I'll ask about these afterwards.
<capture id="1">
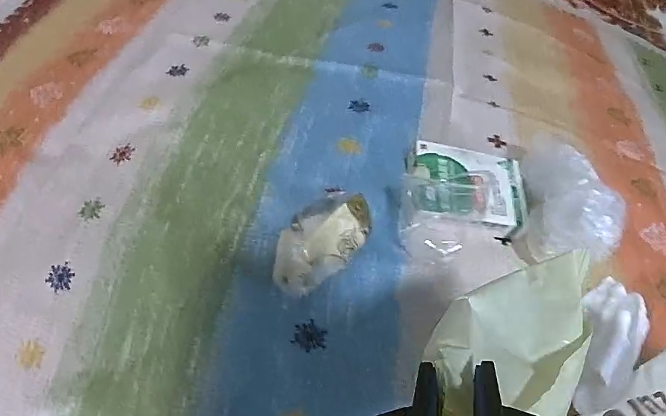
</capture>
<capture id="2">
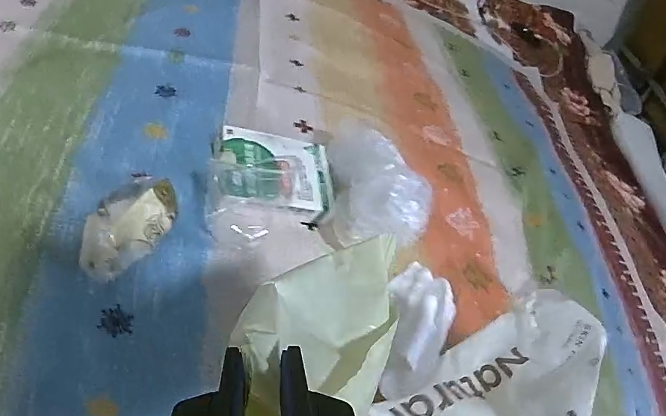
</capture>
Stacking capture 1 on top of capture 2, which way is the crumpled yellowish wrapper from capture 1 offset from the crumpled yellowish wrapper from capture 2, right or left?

right

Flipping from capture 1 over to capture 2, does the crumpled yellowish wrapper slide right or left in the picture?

left

